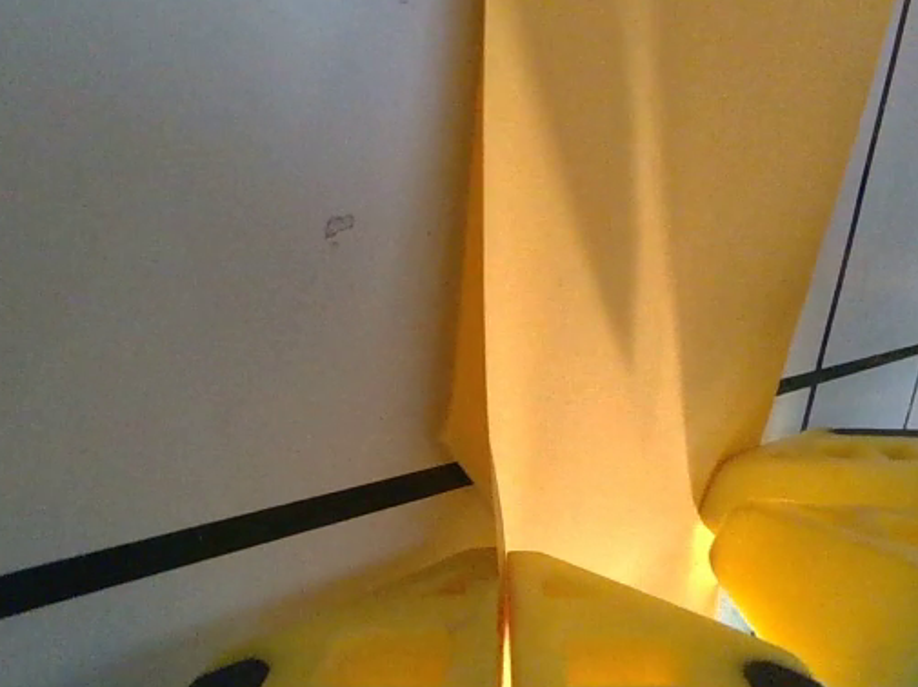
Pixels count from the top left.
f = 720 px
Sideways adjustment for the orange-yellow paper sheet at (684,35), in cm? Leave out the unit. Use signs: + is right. +2.5
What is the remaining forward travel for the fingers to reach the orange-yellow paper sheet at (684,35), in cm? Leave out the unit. 4.0
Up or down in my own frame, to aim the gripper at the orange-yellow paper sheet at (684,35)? up
